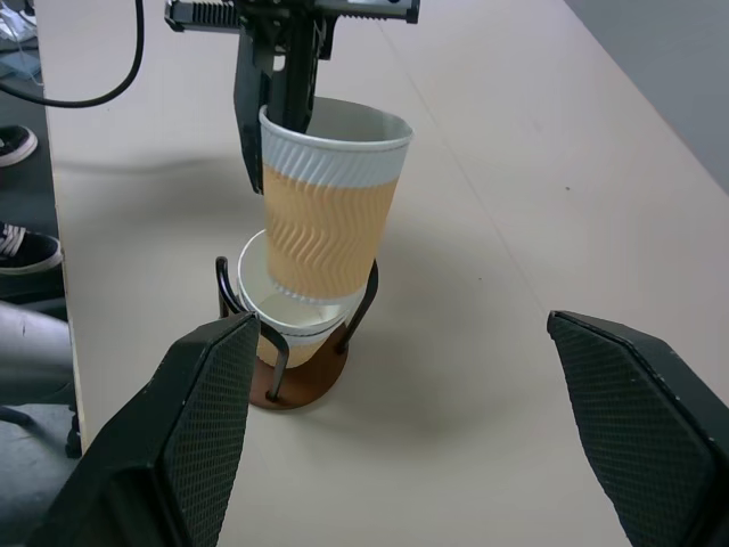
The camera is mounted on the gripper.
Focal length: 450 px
- depth of the spot at pixel (125, 174) relative to the spot at pixel (330, 474), how much more
(Unit: m)
- About 0.078 meters.
- Determine the additional camera distance of the spot at pixel (262, 113) over the spot at pixel (221, 430). (Unit: m)
- About 0.113 meters.
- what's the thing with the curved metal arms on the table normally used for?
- holding cups
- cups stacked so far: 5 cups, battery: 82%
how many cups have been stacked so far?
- 5 cups
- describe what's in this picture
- A black gripper holds a white and tan paper cup above another cup sitting in a holder with dark curved arms, on a pale table with sneakers visible off to the left.
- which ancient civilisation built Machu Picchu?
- Machu Picchu was built by the Inca.
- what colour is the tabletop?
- off-white
